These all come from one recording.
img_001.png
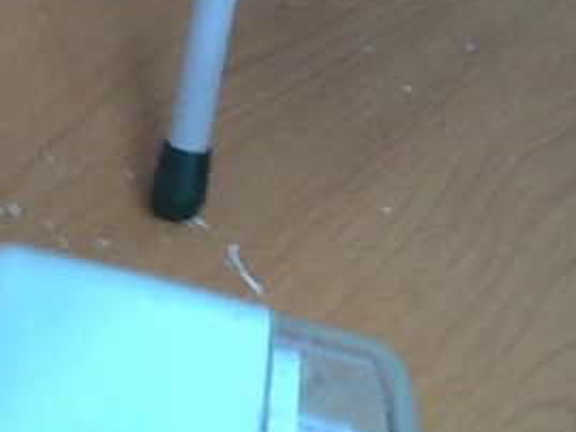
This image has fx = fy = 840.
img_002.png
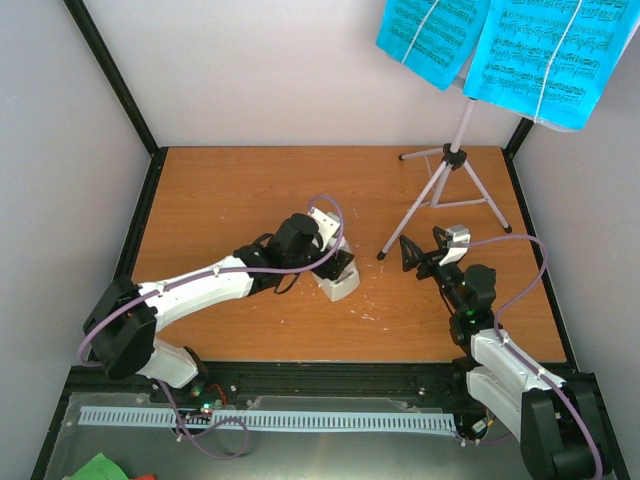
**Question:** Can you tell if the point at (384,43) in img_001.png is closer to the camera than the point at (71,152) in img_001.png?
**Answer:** No

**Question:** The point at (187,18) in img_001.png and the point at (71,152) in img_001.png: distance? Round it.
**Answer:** 3 inches

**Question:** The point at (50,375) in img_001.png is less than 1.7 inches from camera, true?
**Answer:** No

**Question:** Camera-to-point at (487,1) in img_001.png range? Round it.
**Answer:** 16 inches

